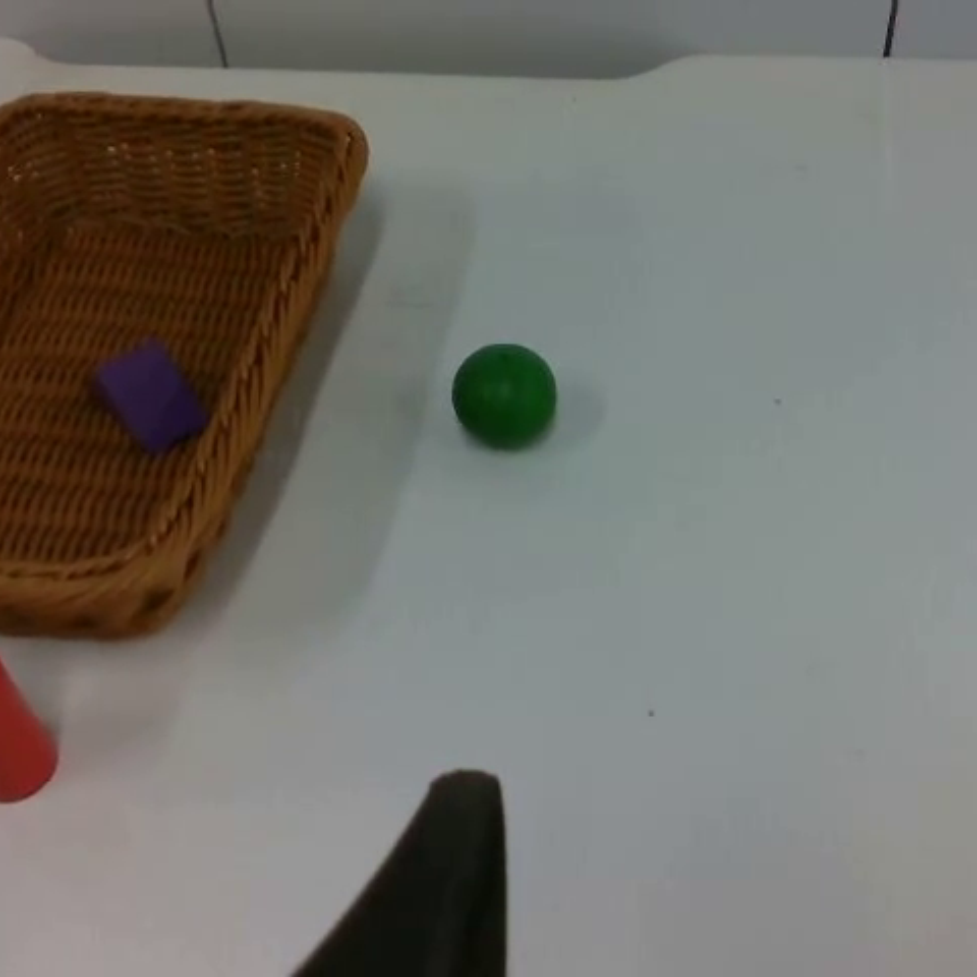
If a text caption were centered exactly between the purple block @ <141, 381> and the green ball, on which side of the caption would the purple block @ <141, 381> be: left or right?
left

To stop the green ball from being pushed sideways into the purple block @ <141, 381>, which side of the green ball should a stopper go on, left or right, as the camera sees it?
left

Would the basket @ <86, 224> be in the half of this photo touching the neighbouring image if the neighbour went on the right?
no

